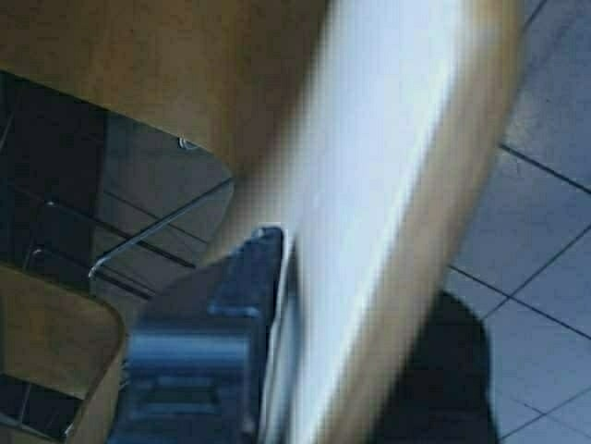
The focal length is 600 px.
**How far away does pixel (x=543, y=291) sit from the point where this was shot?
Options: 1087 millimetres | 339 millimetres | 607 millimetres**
1087 millimetres

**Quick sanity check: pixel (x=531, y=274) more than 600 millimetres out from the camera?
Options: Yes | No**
Yes

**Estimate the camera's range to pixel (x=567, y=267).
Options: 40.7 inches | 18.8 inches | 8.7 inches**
40.7 inches

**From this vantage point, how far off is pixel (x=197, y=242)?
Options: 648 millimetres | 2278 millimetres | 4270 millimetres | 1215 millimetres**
1215 millimetres

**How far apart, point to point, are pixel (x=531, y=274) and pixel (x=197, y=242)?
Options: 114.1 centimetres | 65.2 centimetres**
65.2 centimetres

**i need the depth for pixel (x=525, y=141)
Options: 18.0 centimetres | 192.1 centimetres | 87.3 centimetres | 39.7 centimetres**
87.3 centimetres

